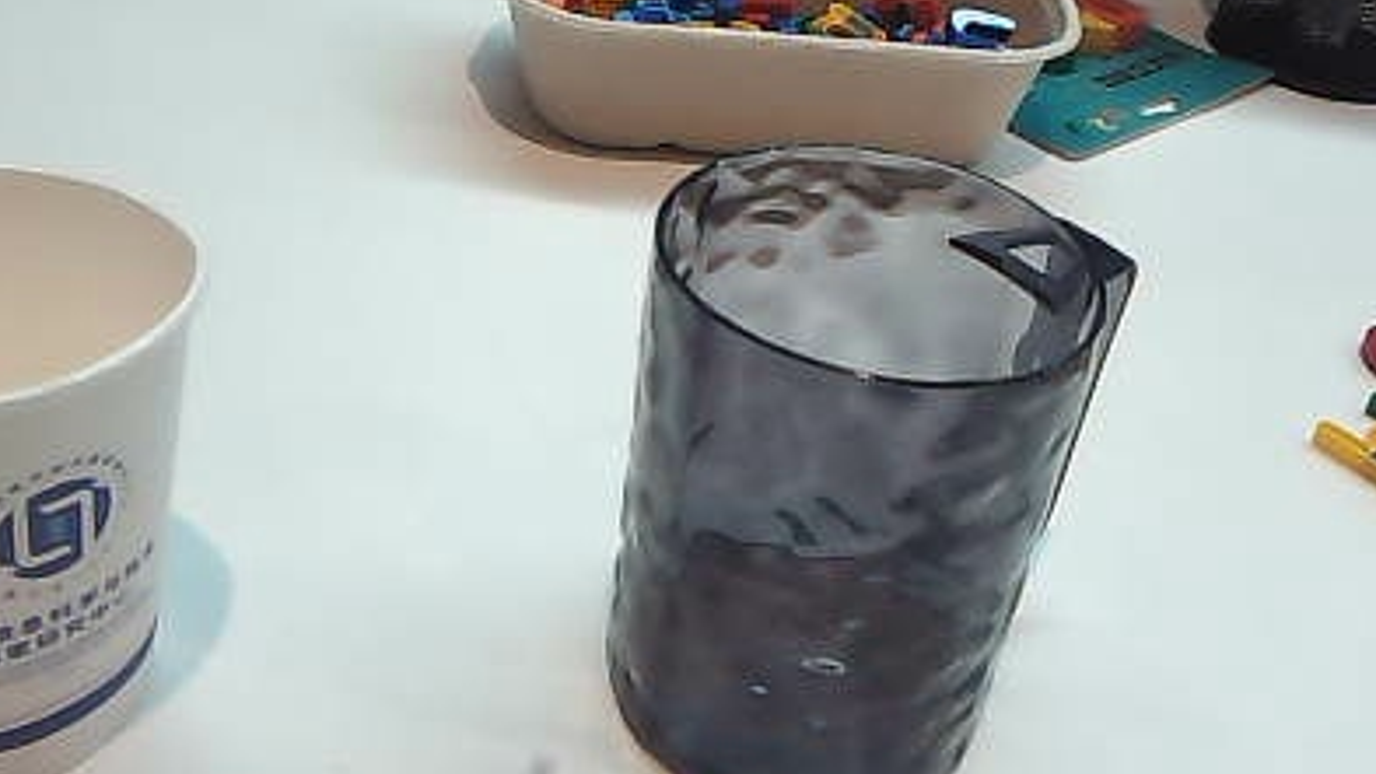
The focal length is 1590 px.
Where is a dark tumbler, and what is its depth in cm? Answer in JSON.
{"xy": [880, 330], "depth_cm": 31.1}
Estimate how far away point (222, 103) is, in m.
0.48
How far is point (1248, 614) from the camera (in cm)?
34.2
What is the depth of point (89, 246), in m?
0.27
